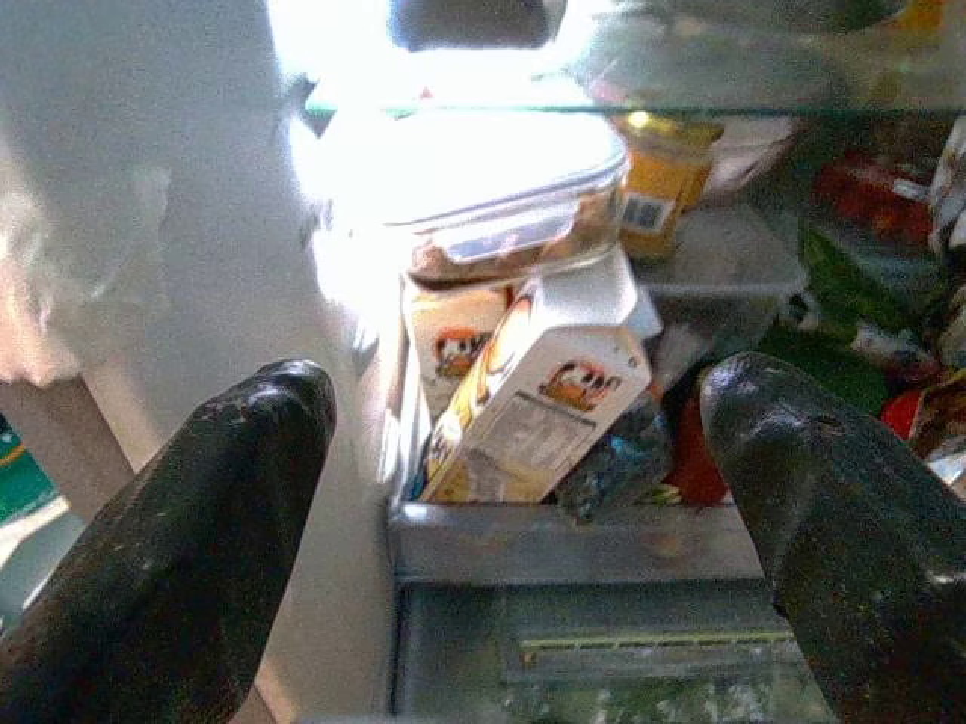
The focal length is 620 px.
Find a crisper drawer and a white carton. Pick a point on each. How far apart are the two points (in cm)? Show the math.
Crisper drawer: pixel (441, 543), depth ≈ 40.7 cm
White carton: pixel (562, 365), depth ≈ 31.9 cm
Offset across the image ≈ 13.8 cm
Depth offset = 40.7 − 31.9 = 8.8 cm
Straight-line distance = √(offset across the image² + depth offset²) = √(13.8² + 8.8²) = 16.4 cm
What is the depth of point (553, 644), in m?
0.445
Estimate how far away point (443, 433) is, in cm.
39.3
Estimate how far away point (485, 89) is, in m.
0.274
